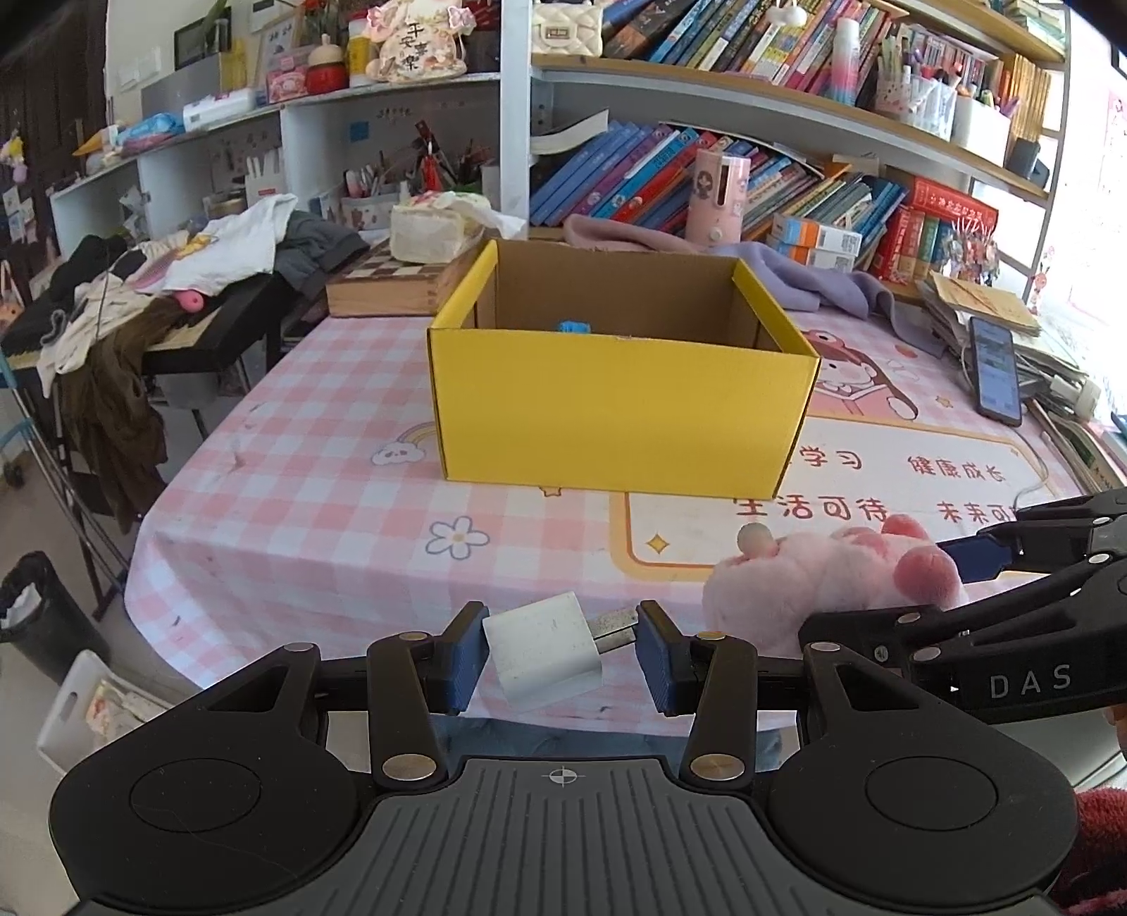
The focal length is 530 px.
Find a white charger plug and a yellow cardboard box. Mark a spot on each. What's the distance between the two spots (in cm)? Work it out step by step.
White charger plug: pixel (542, 656), depth ~ 12.9 cm
Yellow cardboard box: pixel (620, 416), depth ~ 32.2 cm
Offset in the image plane ~ 9.5 cm
Depth offset = 32.2 - 12.9 = 19.3 cm
Straight-line distance = sqrt(offset in the image plane**2 + depth offset**2) = sqrt(9.5**2 + 19.3**2) = 21.5 cm
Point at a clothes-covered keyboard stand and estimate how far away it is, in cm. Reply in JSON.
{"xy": [154, 311], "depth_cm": 55.0}
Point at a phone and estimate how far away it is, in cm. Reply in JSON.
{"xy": [994, 367], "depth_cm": 50.9}
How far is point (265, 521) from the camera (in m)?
0.327
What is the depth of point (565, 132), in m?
0.642
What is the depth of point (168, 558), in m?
0.328
